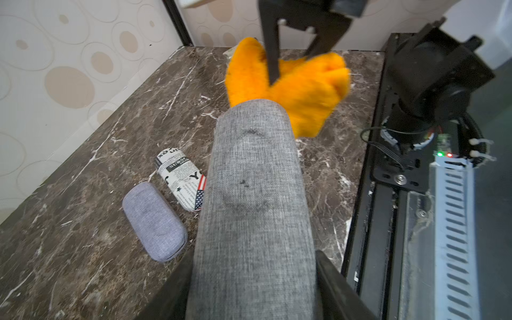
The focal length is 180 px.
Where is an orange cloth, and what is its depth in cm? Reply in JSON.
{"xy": [312, 87], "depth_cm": 15.0}
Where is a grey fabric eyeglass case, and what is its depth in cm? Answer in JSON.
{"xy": [160, 230], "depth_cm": 28.5}
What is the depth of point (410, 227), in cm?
24.1
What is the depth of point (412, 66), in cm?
21.3
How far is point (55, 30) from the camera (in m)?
0.460
